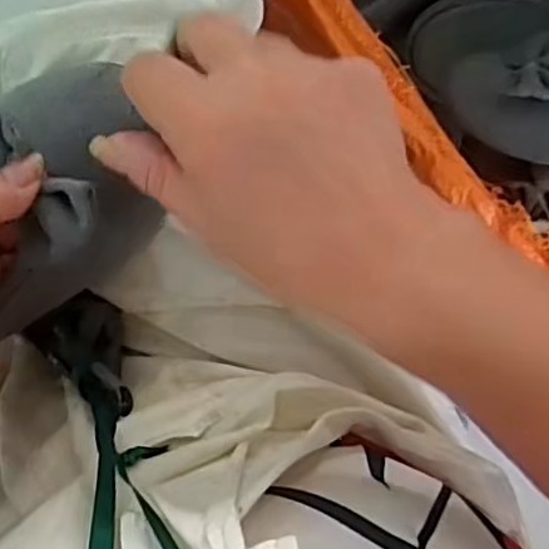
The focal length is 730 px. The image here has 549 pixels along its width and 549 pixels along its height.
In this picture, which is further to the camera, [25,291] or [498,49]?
[498,49]

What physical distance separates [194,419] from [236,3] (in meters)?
0.23

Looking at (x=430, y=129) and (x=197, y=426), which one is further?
(x=430, y=129)

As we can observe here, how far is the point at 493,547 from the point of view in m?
0.34

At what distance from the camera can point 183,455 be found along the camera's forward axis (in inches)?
12.49

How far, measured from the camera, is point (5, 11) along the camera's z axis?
1.160 ft

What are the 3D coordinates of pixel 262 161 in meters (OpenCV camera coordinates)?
(-0.004, -0.039, 0.246)

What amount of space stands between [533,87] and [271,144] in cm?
35.4

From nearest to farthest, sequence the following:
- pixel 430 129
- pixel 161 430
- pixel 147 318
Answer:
pixel 161 430 → pixel 147 318 → pixel 430 129

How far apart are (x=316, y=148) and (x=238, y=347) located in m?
0.18

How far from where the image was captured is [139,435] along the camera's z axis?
33.0 centimetres

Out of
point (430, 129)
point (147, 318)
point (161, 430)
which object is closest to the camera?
point (161, 430)

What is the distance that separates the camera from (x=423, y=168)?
1.728 feet

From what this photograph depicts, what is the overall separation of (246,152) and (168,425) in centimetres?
15.4

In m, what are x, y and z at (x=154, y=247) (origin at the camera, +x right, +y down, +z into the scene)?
(-0.062, -0.014, 0.371)

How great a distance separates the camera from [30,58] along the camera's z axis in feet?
1.15

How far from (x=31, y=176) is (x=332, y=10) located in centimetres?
33.0

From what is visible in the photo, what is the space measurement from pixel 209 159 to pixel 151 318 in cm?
15.7

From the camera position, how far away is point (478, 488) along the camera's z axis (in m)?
0.38

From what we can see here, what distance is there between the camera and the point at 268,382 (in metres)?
0.36

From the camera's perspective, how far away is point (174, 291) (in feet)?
1.24

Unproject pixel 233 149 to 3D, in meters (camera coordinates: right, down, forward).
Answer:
(-0.014, -0.042, 0.245)
